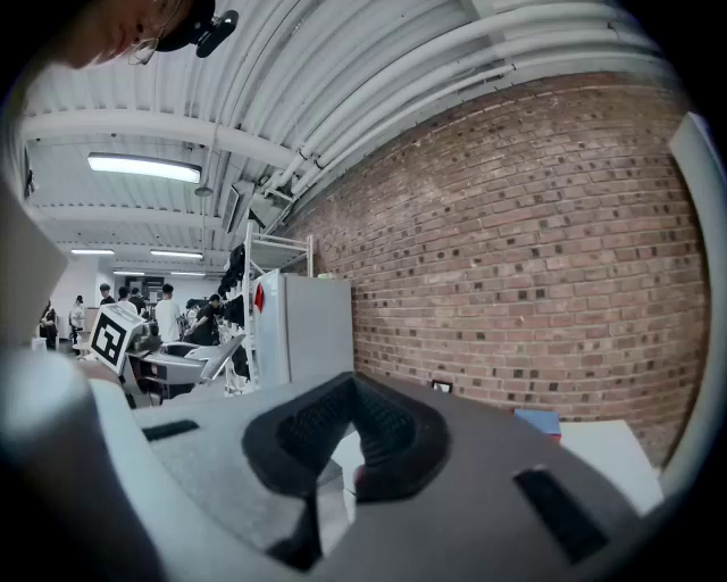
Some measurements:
Say which is nearer to the lens: the surface at (343,181) or the surface at (243,282).
=> The surface at (243,282) is closest.
Estimate how far from the lens the surface at (461,181) is.
=> It's 74.1 cm away.
the depth at the surface at (467,224)?
=> Around 73.9 cm.
